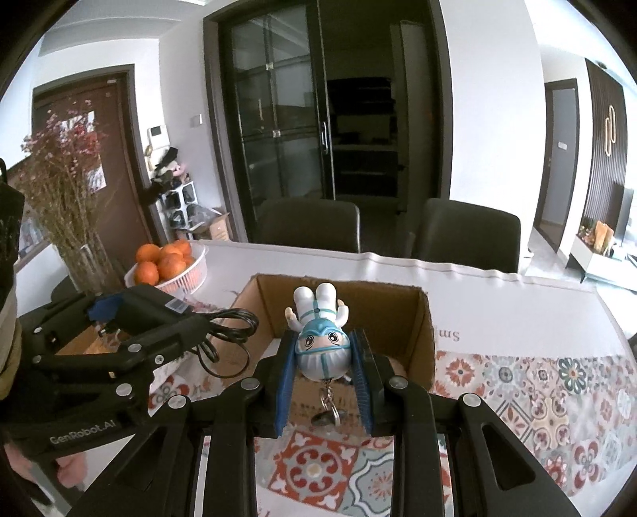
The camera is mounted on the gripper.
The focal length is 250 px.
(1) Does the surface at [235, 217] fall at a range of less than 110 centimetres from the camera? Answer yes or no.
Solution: No.
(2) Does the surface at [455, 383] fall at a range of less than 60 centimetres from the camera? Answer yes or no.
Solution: Yes.
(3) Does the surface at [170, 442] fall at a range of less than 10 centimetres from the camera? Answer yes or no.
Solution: Yes.
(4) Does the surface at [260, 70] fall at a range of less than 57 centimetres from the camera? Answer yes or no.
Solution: No.
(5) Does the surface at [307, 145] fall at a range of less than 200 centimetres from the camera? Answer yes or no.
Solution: Yes.
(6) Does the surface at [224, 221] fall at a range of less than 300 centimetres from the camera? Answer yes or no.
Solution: Yes.
